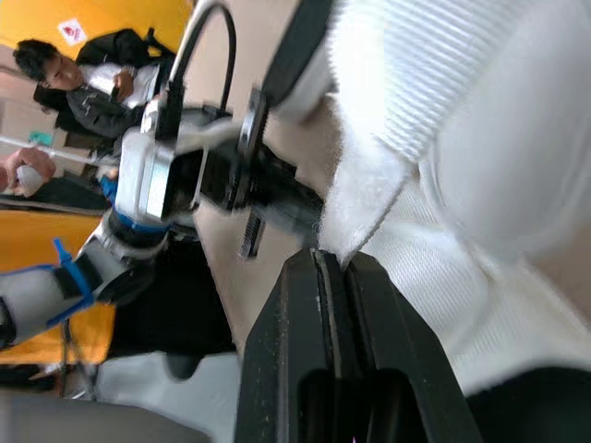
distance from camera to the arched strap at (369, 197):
7.3 cm.
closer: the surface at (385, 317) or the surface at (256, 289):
The surface at (385, 317).
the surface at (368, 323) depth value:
6.3 cm.
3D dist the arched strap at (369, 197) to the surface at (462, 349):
11.7 cm.
